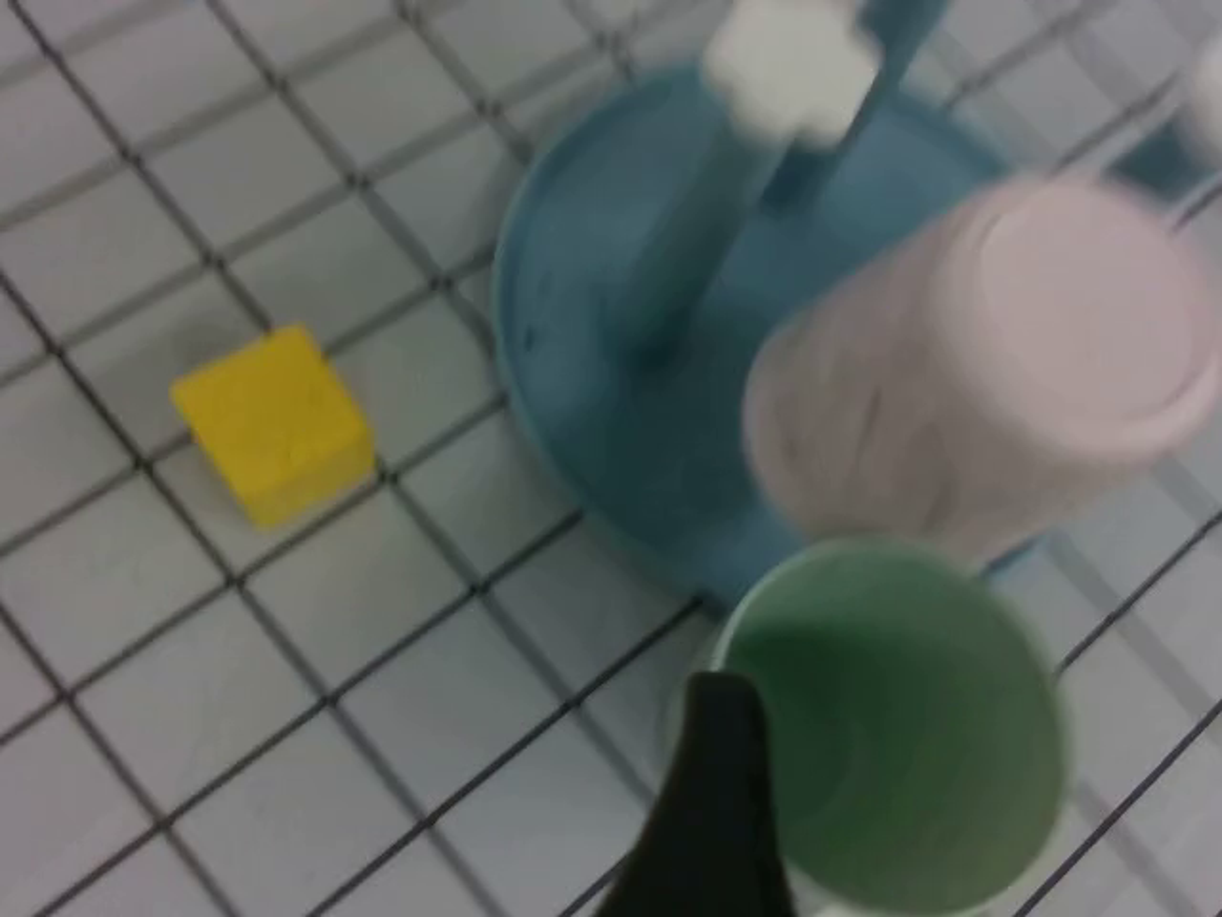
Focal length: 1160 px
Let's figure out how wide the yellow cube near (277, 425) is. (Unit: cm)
4.0 cm
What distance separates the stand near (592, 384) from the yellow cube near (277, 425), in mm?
103 mm
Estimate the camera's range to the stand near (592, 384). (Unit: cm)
37.1 cm
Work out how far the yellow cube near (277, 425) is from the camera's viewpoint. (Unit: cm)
31.2 cm
